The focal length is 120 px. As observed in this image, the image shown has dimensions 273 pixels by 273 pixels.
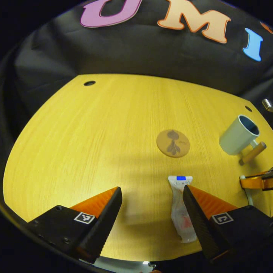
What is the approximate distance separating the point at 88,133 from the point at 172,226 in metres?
0.28

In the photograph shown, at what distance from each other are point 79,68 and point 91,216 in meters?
0.70

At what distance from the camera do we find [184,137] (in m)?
0.28

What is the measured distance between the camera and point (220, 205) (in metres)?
0.07

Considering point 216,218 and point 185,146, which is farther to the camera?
point 185,146

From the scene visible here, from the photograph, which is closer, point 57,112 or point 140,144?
point 140,144

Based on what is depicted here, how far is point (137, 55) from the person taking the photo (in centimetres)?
44.6

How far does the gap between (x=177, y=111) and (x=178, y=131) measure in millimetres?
102

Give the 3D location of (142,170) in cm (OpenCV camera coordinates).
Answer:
(1.0, 7.4, 22.3)

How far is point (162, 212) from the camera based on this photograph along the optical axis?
0.544 feet

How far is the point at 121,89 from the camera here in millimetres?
435

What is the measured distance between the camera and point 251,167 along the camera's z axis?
218 millimetres

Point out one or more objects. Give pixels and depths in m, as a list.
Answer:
- toothpaste [180, 206]: 0.156 m

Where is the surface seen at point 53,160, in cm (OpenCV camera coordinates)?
(-19.0, 5.8, 22.5)

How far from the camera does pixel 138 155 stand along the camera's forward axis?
246 millimetres

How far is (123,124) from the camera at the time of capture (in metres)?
0.31

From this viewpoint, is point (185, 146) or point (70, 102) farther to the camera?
point (70, 102)

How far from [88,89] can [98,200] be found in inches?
17.86
